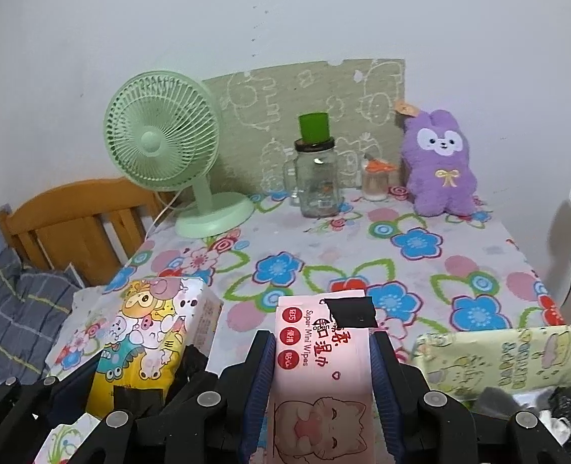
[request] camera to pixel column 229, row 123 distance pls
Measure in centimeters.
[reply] 65 centimeters
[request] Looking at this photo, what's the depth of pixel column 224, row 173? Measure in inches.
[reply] 28 inches
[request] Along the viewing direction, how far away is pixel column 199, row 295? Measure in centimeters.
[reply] 13 centimeters
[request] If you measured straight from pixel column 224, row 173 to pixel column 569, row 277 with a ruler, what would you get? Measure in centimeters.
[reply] 90 centimeters
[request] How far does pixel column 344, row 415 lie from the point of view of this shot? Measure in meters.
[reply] 0.10 meters
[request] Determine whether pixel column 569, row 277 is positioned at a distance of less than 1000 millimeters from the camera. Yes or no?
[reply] yes
